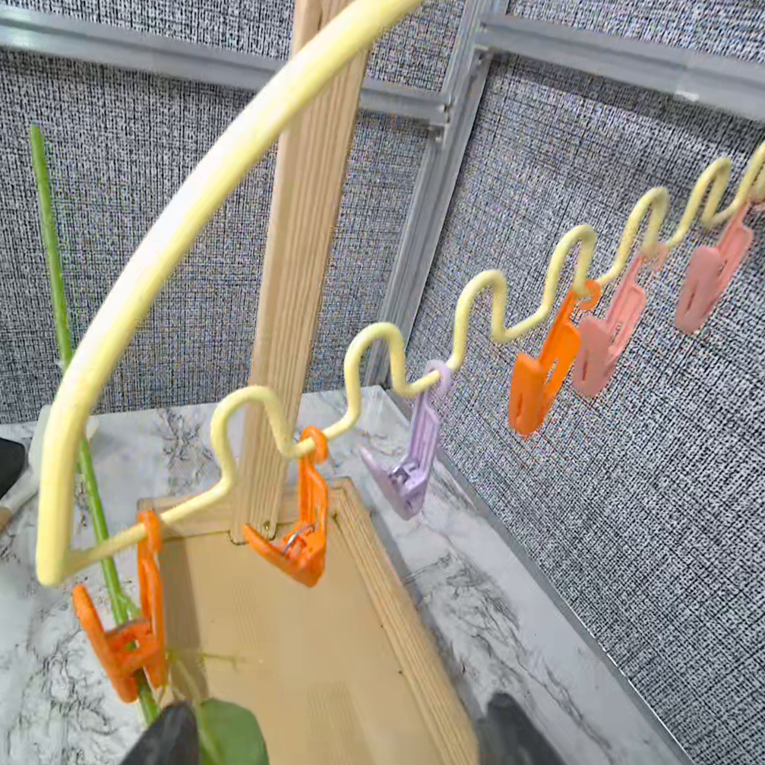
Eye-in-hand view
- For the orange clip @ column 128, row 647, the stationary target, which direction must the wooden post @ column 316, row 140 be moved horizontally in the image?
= left
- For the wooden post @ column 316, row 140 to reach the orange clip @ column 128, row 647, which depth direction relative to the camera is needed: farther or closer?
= closer
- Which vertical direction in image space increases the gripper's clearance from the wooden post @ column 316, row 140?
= down
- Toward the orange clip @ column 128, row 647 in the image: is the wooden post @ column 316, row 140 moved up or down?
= down
